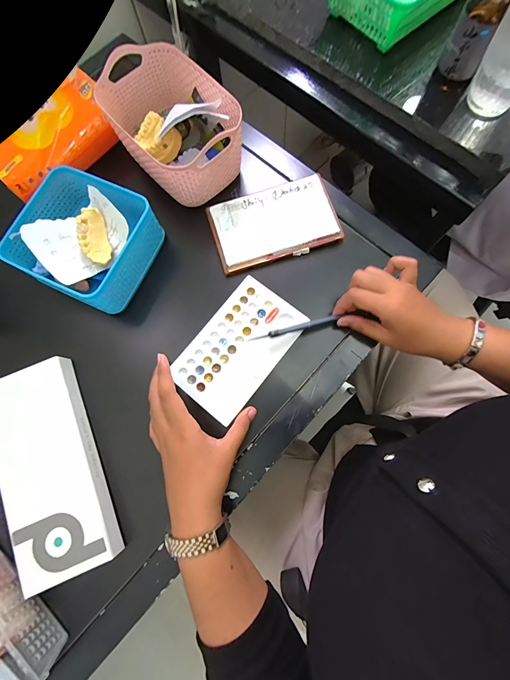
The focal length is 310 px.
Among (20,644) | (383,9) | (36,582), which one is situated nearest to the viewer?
(20,644)

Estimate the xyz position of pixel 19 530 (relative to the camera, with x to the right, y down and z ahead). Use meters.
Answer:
(-0.233, 0.189, 0.305)

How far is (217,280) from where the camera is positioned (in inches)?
17.86

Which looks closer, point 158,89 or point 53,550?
point 53,550

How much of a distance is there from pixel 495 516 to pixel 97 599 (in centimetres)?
38.6

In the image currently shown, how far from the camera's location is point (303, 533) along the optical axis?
409 millimetres

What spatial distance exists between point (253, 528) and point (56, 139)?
22.01 inches

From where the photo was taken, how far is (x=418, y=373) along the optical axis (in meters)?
0.48

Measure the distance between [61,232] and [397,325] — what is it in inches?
15.13

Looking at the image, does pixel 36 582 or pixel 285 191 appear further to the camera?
pixel 285 191

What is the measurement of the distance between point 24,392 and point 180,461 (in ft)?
0.72

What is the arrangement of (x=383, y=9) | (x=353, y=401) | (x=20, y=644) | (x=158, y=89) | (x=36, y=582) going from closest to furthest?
(x=20, y=644) < (x=36, y=582) < (x=383, y=9) < (x=158, y=89) < (x=353, y=401)

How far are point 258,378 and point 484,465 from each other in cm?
21.3

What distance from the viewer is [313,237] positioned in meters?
0.38

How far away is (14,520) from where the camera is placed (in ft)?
1.01

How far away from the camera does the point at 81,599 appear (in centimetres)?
32.1

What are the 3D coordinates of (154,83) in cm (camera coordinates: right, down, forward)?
(-12.7, -32.4, 38.9)

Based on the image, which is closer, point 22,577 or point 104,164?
point 22,577

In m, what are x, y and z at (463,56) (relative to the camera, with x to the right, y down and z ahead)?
(0.219, -0.298, 0.323)

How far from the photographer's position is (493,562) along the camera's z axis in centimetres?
15.6

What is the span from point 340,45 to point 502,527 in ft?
1.76

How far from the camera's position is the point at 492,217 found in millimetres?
589

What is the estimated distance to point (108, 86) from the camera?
1.192ft
